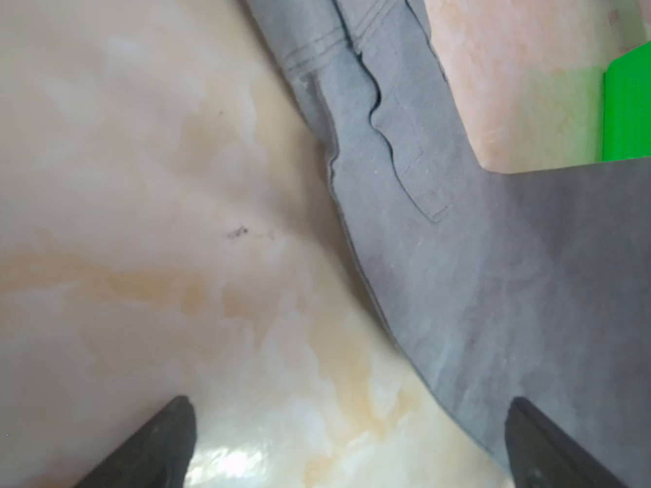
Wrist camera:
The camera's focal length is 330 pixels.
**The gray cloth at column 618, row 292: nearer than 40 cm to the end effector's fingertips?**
yes

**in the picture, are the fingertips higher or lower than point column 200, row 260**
lower

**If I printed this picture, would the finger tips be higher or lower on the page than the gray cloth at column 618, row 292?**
lower

